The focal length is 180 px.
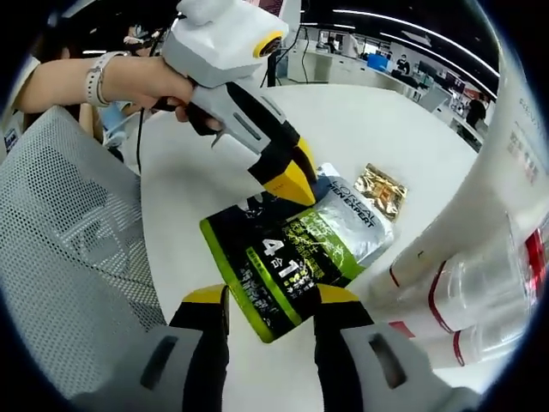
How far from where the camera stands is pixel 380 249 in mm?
137

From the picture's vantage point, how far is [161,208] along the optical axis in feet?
0.55

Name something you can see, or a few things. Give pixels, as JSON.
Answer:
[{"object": "pale wristband", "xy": [96, 79]}]

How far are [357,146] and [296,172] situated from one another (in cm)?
16.9

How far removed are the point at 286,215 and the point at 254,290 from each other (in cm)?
7.0

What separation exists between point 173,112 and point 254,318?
426 millimetres

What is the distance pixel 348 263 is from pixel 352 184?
0.10 metres

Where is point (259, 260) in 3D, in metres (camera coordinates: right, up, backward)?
(-0.009, -0.040, -0.132)

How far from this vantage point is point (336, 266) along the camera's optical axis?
13.0cm

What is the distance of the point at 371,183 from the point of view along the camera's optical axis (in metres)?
0.19

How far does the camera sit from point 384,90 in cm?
64.0

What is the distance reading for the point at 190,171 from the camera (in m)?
0.20

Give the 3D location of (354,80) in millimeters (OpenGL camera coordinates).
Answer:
(1162, 1773, -1898)

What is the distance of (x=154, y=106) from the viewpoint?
123 millimetres

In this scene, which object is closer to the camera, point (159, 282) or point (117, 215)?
point (159, 282)

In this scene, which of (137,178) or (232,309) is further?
(137,178)

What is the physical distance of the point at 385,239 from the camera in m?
0.14

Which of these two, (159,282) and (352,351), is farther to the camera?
(159,282)
